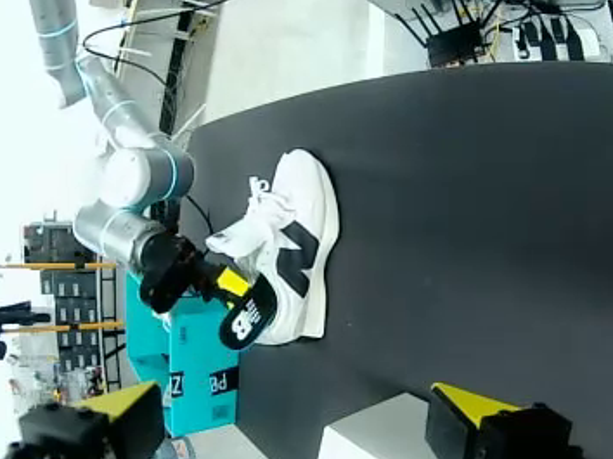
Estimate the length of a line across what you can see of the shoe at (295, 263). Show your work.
Physical size ≈ 23.7 cm
Edge pixels: (251, 179), (325, 320)
Size in pixels = sqrt((325 - 251)^2 + (320 - 179)^2) = 159 px
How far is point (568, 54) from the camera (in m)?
0.65
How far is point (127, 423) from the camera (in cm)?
8.3
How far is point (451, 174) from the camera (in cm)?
37.7
